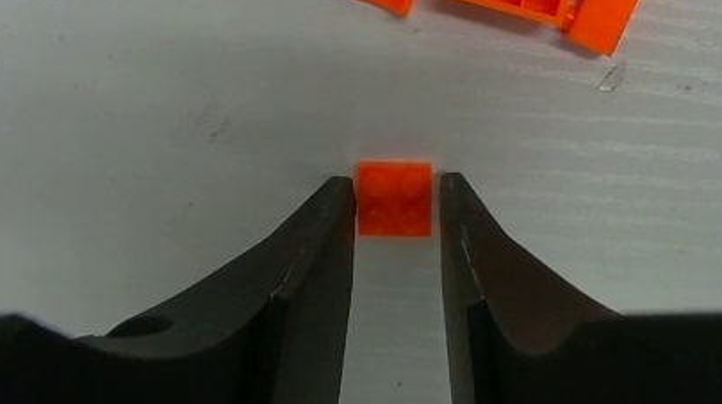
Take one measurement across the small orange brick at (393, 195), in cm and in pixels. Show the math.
Physical size: about 1.7 cm
Edge pixels: (393, 159), (393, 235)
Size in the image = 235 - 159 = 76 px
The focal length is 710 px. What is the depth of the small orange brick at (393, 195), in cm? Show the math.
Distance from the camera = focal length * physical size / size in the image = 710 * 1.7 / 76 = 15.9 cm
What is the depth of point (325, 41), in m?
0.15
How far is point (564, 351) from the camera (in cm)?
4.1
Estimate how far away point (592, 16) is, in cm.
13.7
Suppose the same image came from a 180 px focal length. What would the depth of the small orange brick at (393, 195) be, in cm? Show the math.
Distance from the camera = focal length * physical size / size in the image = 180 * 1.7 / 76 = 4.0 cm
